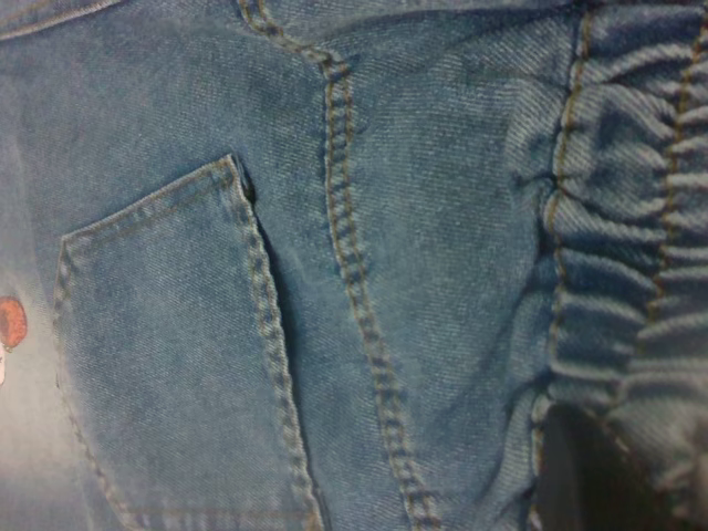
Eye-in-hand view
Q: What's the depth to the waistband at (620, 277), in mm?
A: 125
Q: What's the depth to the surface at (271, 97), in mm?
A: 173
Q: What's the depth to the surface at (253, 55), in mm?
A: 174
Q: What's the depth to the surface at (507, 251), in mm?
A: 138
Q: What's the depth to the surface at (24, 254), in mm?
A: 271
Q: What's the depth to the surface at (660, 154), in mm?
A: 120
